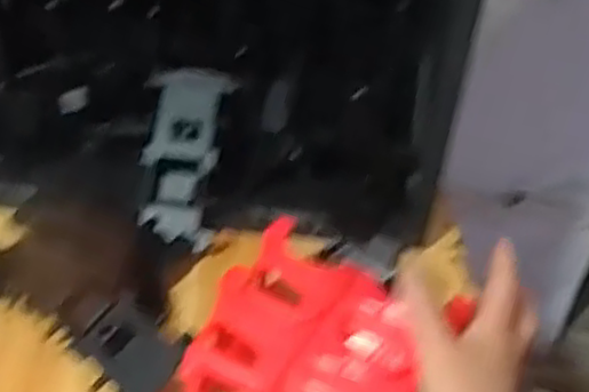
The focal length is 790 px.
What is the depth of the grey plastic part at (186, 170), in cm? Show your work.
Endpoints: (196, 68), (167, 243)
Real size ≈ 14.8 cm
Size in the image = √((196 - 167)² + (243 - 68)²) = 177 px
Depth = focal length · real size / size in the image = 790 · 14.8 / 177 = 66.1 cm
